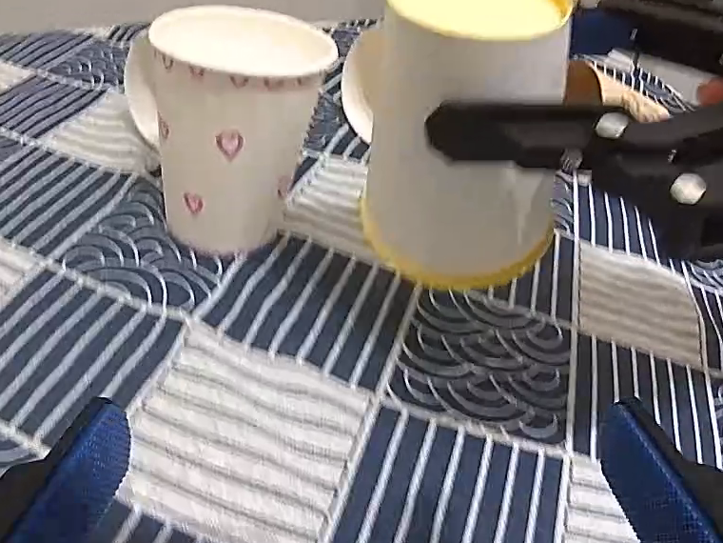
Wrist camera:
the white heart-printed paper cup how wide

Close to 6.0 centimeters.

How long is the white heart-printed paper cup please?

Probably 10.5 centimeters.

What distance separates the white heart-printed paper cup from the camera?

Close to 19.0 centimeters.

